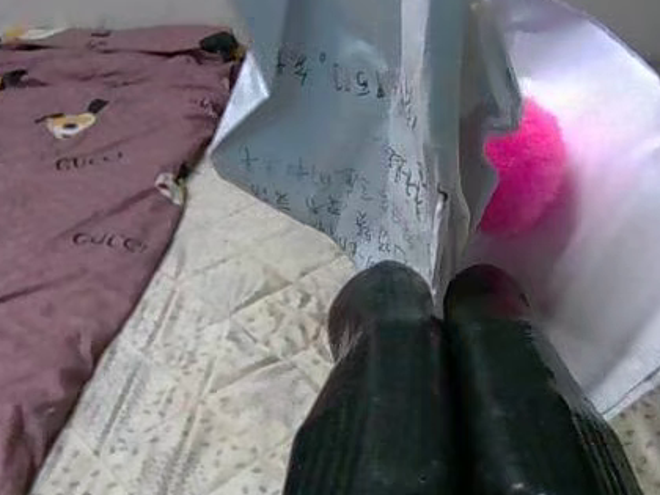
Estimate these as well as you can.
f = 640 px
As far as I can tell, the point at (384, 30) is 11.3 centimeters from the camera.
The distance from the point at (384, 30) to the pink fluffy ball @ (525, 167) is 3.5 centimeters.
The range from the camera to the pink fluffy ball @ (525, 167) is 11.4 centimeters.
The point at (575, 296) sits 11.3 centimeters from the camera.
Comparing how far the point at (217, 165) and the point at (102, 134) are from the camera, the farther is the point at (102, 134).
Comparing the point at (85, 469) and the point at (192, 121), the smaller distance from the camera belongs to the point at (85, 469).
The point at (102, 390) lies at a distance from the point at (192, 121) of about 59.3 centimeters.
